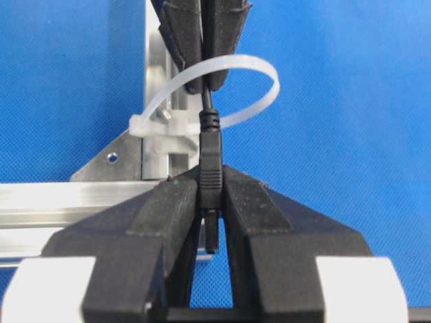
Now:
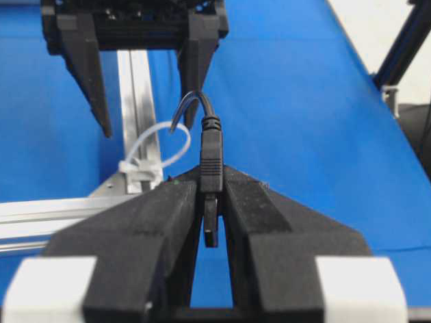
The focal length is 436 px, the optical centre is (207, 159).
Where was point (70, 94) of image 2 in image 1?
out of view
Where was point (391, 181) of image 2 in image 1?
out of view
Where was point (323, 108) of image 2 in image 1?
out of view
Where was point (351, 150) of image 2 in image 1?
out of view
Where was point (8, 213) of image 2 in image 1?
out of view
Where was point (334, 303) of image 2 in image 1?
on the gripper
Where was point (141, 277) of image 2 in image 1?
on the gripper
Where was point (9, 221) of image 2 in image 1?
out of view
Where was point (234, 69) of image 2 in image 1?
out of view
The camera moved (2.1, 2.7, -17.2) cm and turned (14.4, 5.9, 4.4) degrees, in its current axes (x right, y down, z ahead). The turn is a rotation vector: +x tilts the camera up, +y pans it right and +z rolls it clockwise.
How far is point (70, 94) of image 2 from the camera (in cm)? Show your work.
Same point in image 1: out of view, so can't triangulate
Estimated depth ~ 42.8 cm
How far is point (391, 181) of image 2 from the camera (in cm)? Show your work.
Same point in image 1: out of view, so can't triangulate
Estimated depth ~ 41.9 cm
